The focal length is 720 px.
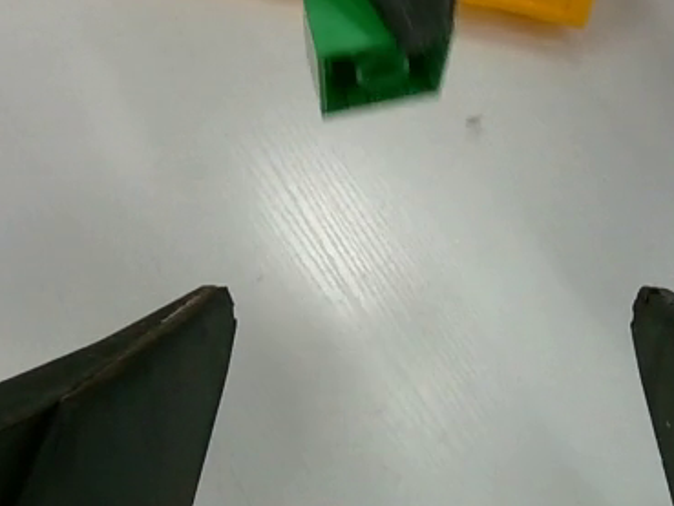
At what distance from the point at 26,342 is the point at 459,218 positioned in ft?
0.833

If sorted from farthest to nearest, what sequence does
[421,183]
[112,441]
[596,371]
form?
[421,183] → [596,371] → [112,441]

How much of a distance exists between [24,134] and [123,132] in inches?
2.31

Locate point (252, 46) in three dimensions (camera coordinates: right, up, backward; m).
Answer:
(-0.058, 0.143, -0.501)

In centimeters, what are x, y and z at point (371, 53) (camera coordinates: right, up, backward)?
(0.8, 4.6, -16.5)

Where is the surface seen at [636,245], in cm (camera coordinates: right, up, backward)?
(19.1, 0.4, -44.0)

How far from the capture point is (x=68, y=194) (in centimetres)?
45.0

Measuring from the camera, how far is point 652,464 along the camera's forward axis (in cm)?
38.4

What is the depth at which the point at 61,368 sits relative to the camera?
10.7cm

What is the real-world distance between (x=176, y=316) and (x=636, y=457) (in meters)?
0.335

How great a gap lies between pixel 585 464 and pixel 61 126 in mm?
373

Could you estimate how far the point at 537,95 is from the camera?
489 mm

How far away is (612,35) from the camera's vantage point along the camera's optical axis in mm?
515

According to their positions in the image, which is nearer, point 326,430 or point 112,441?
point 112,441

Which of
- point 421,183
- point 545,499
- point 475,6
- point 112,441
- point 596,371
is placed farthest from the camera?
point 475,6

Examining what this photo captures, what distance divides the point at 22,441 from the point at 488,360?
1.143ft

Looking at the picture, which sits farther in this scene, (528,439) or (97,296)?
(97,296)

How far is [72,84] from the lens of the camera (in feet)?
1.590

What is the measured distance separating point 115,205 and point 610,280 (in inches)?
11.95

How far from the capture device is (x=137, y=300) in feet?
1.384

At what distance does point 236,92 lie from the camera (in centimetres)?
48.5

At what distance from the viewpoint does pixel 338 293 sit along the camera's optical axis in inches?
16.73

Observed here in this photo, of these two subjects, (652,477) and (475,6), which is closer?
(652,477)
